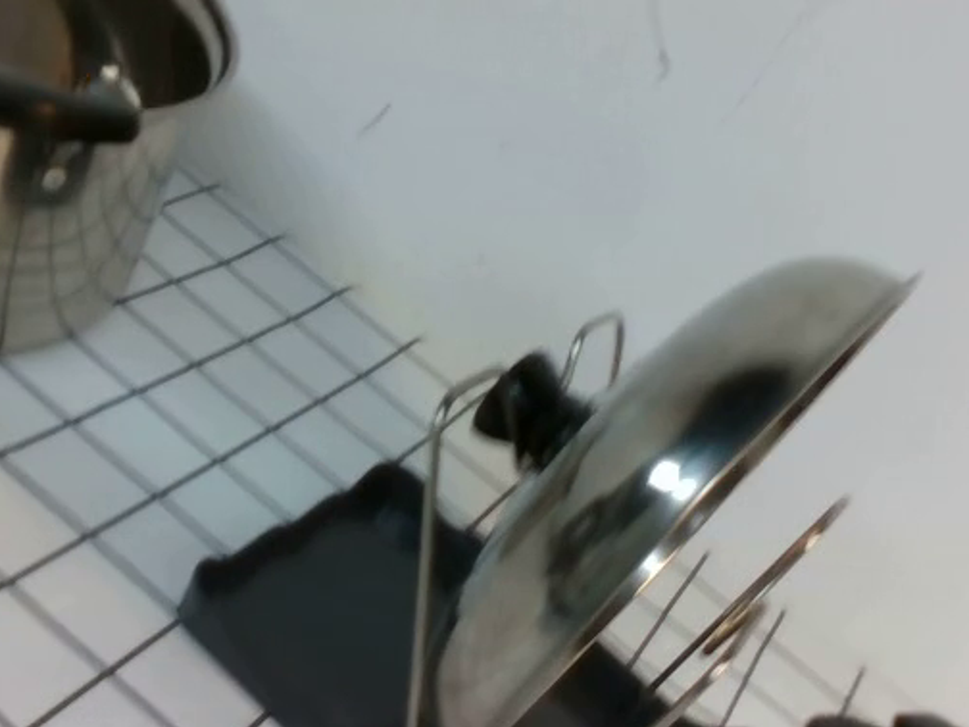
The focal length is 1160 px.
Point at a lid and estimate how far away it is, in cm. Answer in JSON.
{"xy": [593, 524], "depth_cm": 27.6}
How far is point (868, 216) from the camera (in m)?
0.520
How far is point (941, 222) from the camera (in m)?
0.507
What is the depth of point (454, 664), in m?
0.315
